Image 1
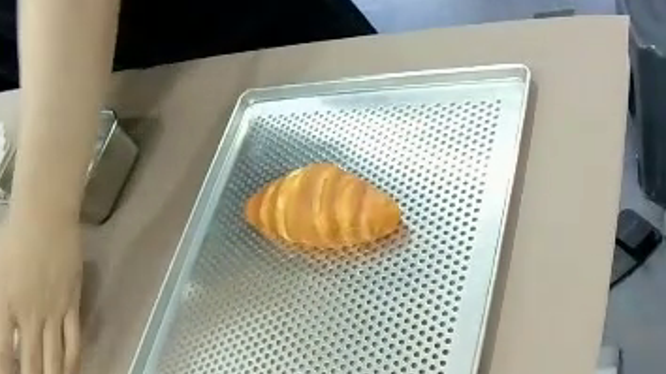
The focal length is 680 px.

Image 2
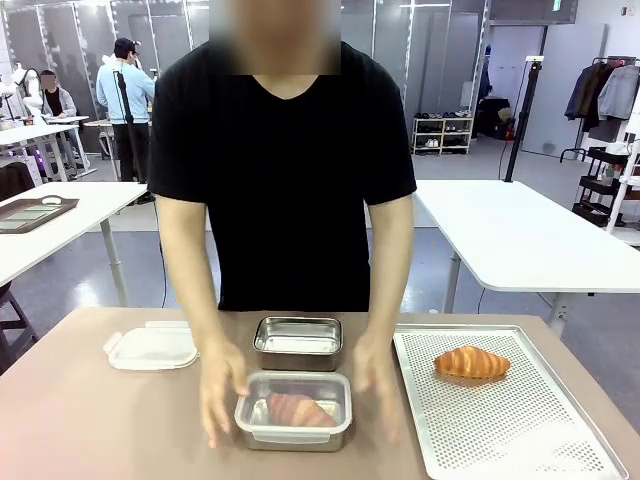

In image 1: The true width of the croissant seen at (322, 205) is 72 millimetres.
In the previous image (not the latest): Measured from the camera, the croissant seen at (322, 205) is 529 millimetres away.
